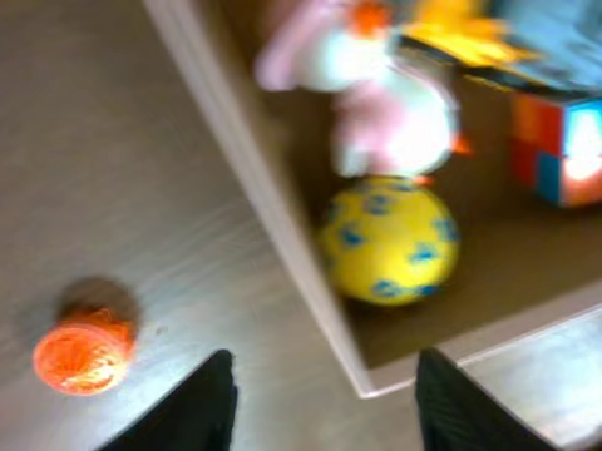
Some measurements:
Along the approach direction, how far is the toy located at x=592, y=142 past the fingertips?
Approximately 11.7cm
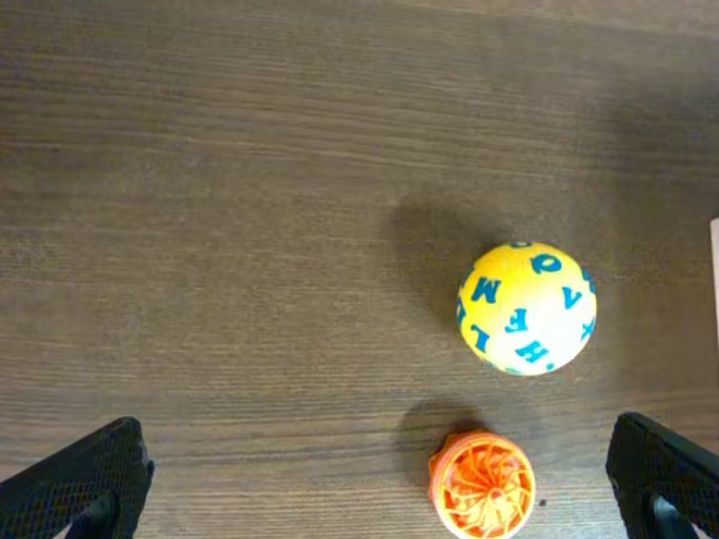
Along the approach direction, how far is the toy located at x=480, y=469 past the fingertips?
Approximately 10.1cm
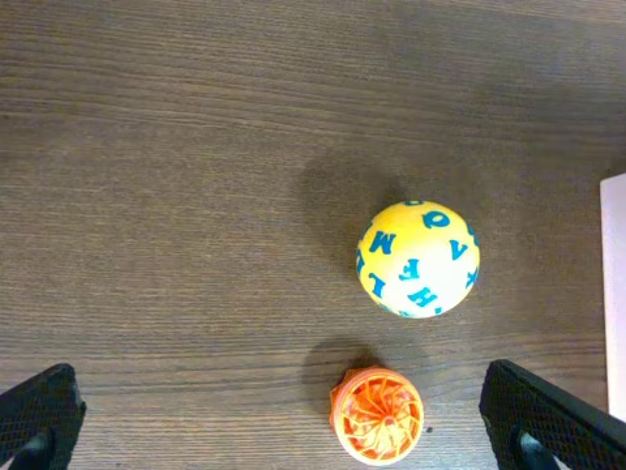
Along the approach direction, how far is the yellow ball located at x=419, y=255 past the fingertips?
Approximately 11.5cm
